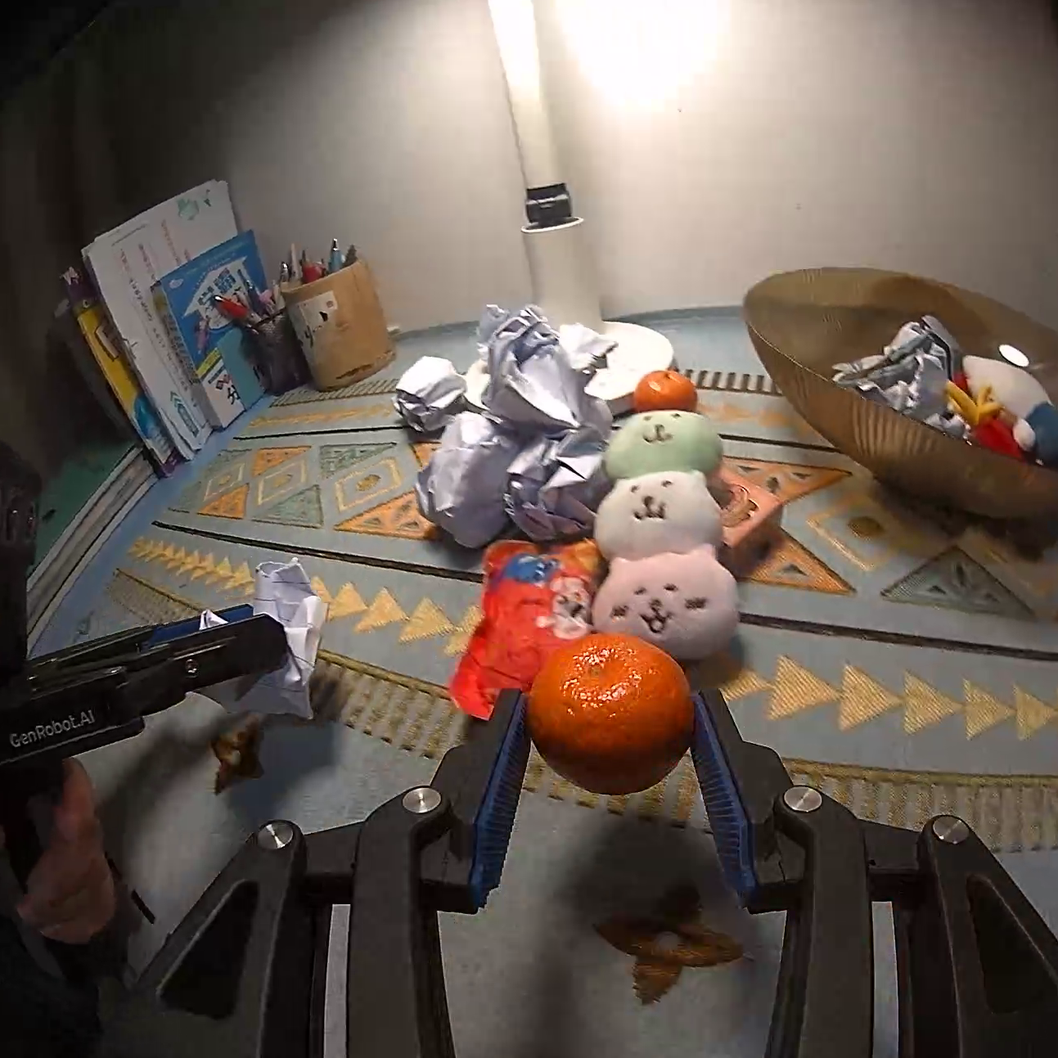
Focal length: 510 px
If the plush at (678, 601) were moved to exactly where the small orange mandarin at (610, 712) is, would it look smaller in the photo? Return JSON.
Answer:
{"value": "no"}
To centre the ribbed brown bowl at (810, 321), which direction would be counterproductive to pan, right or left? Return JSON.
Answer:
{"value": "left"}
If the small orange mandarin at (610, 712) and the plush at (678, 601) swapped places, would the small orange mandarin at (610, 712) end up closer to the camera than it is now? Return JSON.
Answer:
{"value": "no"}
